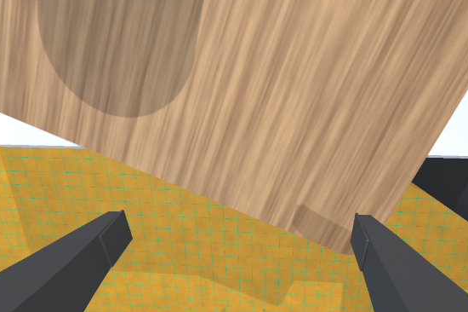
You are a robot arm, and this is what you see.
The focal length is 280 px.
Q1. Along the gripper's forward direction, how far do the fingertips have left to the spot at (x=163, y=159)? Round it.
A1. about 9 cm

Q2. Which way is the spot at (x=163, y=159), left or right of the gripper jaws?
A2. left

